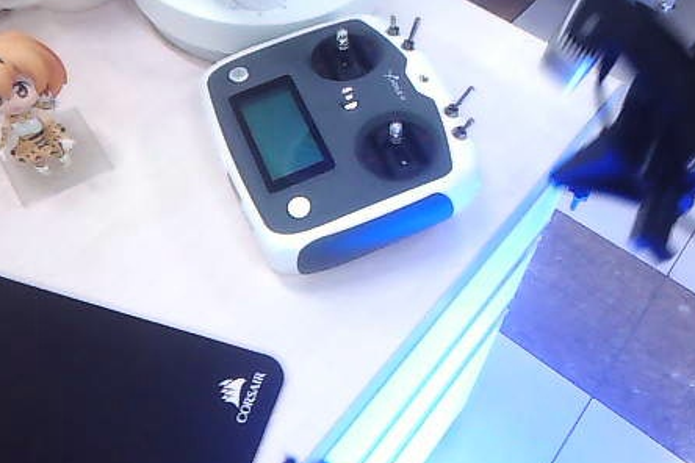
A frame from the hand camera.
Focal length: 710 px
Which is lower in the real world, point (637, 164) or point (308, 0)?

point (308, 0)

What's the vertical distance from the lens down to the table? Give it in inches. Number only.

15.3

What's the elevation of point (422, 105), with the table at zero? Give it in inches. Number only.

2.4

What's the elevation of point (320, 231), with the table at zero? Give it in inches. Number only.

1.8

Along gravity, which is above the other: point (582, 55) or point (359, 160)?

point (582, 55)

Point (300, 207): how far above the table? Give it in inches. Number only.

1.8

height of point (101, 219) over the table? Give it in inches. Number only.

0.0

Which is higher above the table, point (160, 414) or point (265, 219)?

point (265, 219)

